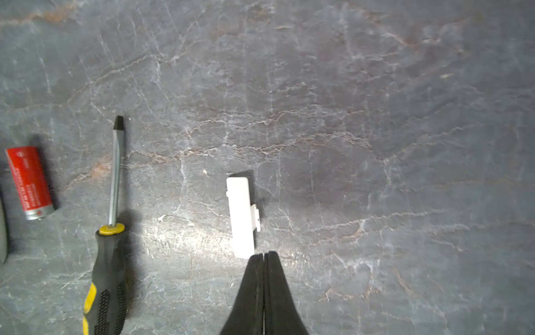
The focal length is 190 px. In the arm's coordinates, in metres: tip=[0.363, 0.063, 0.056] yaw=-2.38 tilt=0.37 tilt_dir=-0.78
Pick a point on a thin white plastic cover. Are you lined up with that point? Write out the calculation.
Thin white plastic cover: pixel (244, 213)
Spot straight below the gripper: (265, 228)
Gap right in the picture ≈ -0.015 m
Gap up in the picture ≈ 0.013 m
Picture right, in the arm's axes = (cos(yaw), sin(yaw)) = (cos(-2.38), sin(-2.38)) = (-0.724, -0.690)
Picture up, in the arm's axes = (-sin(yaw), cos(yaw)) = (0.690, -0.724)
Move = gap right × picture right + gap up × picture up = -0.015 × (-0.724, -0.690) + 0.013 × (0.690, -0.724) = (0.020, 0.001) m
New position = tip + move = (0.363, 0.063) + (0.020, 0.001) = (0.383, 0.064) m
Distance to move = √(0.020² + 0.001²) = 0.02002 m
Lined up (within 0.02 m)? 0.02002 ≥ 0.02, so no
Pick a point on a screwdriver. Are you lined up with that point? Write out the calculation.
Screwdriver: pixel (104, 306)
Spot straight below the gripper: (265, 228)
Gap right in the picture ≈ -0.109 m
Gap up in the picture ≈ -0.044 m
Picture right, in the arm's axes = (cos(yaw), sin(yaw)) = (cos(-2.38), sin(-2.38)) = (-0.724, -0.690)
Picture up, in the arm's axes = (-sin(yaw), cos(yaw)) = (0.690, -0.724)
Move = gap right × picture right + gap up × picture up = -0.109 × (-0.724, -0.690) + (-0.044) × (0.690, -0.724) = (0.049, 0.107) m
New position = tip + move = (0.363, 0.063) + (0.049, 0.107) = (0.412, 0.170) m
Distance to move = √(0.049² + 0.107²) = 0.118 m
Lined up (within 0.02 m)? 0.118 ≥ 0.02, so no
